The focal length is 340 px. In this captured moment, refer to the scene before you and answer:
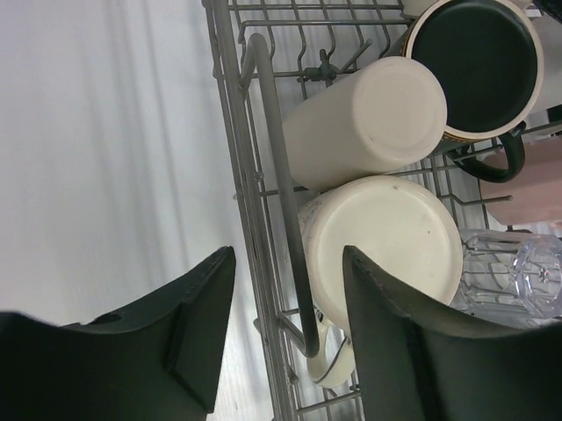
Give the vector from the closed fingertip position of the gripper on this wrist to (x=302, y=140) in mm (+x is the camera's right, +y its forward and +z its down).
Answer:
(11, 83, -67)

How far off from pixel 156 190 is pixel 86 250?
77 mm

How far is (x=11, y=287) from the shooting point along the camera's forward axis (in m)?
0.28

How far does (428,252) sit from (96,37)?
330 mm

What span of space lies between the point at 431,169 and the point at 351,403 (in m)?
0.25

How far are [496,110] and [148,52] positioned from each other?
0.30m

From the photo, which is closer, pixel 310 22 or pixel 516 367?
pixel 516 367

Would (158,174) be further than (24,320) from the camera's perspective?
Yes

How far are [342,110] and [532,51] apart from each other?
0.16 metres

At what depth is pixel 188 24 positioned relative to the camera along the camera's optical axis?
330mm

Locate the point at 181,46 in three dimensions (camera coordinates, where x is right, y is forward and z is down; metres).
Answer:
(-0.100, 0.327, -0.158)

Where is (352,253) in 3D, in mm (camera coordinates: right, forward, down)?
(26, 131, 16)

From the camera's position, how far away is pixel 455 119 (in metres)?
0.23

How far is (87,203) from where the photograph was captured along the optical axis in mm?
295

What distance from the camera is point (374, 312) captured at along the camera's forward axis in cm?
9.0

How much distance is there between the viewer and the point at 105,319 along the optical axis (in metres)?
0.07

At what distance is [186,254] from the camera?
1.030 feet

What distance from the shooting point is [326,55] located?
340 mm

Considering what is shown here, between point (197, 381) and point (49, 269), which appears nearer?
point (197, 381)

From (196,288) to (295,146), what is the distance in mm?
163

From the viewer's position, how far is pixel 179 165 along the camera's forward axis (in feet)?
1.04

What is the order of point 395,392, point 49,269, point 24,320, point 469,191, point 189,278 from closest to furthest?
point 24,320
point 395,392
point 189,278
point 49,269
point 469,191

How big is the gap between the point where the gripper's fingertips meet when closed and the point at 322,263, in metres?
0.05

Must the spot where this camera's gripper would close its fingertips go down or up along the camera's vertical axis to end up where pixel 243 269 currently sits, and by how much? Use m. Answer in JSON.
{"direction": "down", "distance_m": 0.037}

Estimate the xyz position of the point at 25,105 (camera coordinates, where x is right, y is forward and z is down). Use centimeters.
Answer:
(-22.0, 28.6, -8.9)

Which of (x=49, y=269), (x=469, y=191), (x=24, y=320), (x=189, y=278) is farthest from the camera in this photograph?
(x=469, y=191)

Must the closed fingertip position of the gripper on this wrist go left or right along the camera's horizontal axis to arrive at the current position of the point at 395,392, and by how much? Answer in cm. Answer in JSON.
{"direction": "right", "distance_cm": 2.3}
